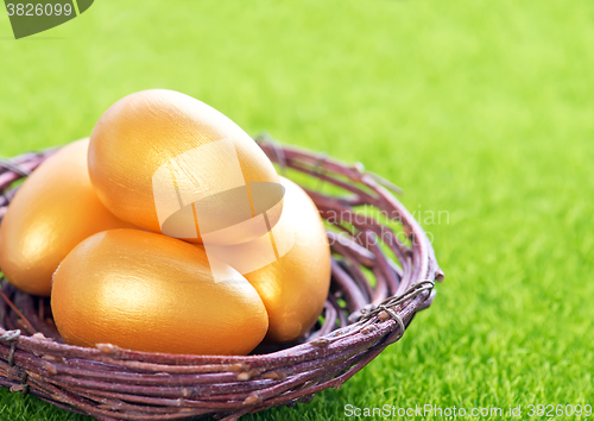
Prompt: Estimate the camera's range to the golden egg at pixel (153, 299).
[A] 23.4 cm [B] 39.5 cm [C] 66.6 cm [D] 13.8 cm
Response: A

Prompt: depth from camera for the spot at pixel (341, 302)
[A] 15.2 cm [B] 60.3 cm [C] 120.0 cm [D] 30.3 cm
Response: D

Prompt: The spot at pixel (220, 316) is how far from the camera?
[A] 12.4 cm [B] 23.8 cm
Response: B

